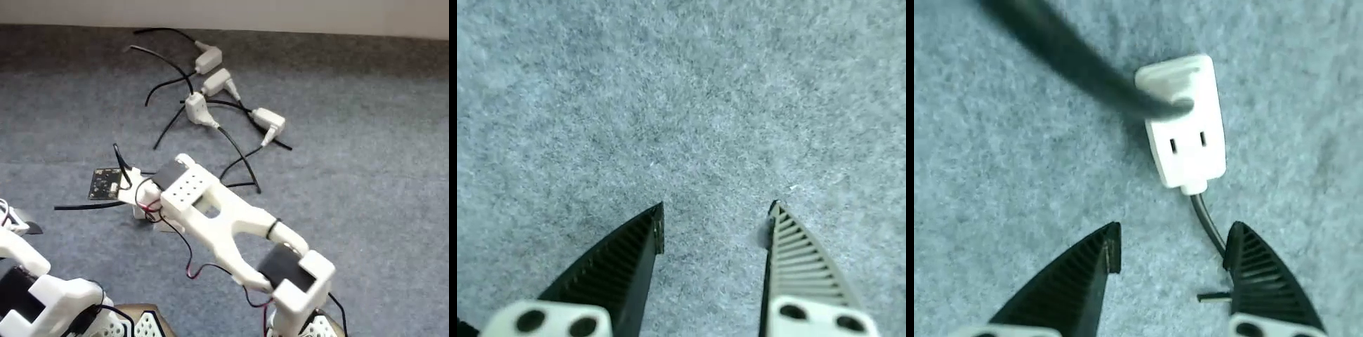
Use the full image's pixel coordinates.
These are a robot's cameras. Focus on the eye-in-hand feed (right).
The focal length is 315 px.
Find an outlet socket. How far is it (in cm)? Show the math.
Position in the image: (1184, 126)
Endpoints: (1171, 60), (1201, 192)
Apparent span = √((1201 − 1171)² + (192 − 60)²) = 135 px
True span ≈ 5.7 cm
Depth = focal length × true span ÷ apparent span = 315 × 5.7 ÷ 135 = 13.3 cm
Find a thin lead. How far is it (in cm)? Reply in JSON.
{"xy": [1208, 221], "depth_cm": 15.6}
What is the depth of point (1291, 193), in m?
0.16
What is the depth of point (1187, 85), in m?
0.12
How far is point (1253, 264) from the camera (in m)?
0.10
